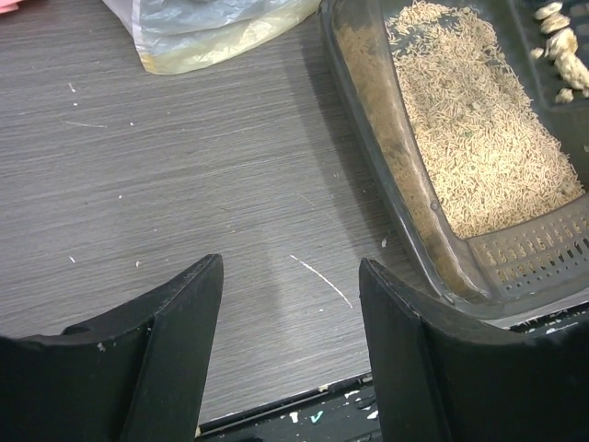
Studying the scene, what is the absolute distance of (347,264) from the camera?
1.159 ft

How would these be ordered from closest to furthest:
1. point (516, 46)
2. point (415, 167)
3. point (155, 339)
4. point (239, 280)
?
point (155, 339) < point (415, 167) < point (239, 280) < point (516, 46)

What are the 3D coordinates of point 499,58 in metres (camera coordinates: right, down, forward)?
(0.240, -0.193, 0.419)

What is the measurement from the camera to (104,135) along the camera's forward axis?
33.9 cm

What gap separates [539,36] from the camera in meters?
0.384

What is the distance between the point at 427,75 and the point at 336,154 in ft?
0.459

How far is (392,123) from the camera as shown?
29.0 centimetres

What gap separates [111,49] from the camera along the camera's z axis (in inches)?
13.91

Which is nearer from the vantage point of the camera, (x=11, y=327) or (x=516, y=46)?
(x=11, y=327)

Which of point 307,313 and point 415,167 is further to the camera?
point 307,313

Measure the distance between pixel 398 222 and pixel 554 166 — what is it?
224mm

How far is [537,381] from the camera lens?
45 mm

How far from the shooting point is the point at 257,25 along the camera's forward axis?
1.204 ft

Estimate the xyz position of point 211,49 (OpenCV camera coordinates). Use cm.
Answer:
(-8.4, -17.3, 35.6)

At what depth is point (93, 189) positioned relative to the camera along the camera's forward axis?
329mm

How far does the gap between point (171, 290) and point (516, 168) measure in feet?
1.306

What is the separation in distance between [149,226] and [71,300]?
91 millimetres
